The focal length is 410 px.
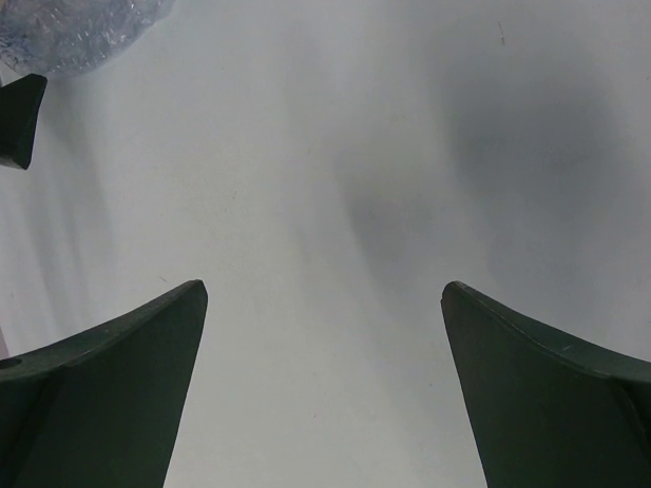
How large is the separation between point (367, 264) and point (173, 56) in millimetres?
202

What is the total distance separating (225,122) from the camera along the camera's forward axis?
26.3cm

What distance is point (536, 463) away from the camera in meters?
0.083

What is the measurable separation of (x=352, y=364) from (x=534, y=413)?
0.510 ft

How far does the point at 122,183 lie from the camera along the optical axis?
1.162 ft

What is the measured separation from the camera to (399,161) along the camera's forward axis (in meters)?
0.195

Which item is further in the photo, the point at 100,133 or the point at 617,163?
the point at 100,133

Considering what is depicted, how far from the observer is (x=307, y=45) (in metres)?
0.215

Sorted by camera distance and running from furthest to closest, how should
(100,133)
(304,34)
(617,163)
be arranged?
(100,133) → (304,34) → (617,163)

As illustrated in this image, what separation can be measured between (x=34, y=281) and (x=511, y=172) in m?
0.595

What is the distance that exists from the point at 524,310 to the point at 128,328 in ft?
0.494

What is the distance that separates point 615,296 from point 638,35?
0.297 feet

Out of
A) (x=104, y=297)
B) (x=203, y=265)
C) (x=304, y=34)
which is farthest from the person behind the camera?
(x=104, y=297)

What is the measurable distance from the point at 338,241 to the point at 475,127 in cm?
9.1

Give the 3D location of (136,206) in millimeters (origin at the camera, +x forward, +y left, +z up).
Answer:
(347, 159, 32)

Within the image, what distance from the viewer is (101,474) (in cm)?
8.4

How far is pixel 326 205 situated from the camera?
0.226 meters

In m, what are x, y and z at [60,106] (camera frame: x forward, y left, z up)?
(0.405, 0.263, 0.136)

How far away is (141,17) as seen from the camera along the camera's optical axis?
0.299m

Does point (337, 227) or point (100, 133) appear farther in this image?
point (100, 133)

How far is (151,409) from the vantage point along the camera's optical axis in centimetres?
10.6

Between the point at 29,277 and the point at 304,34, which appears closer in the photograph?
the point at 304,34

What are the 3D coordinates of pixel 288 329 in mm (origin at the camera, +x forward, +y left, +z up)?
(259, 23, -54)
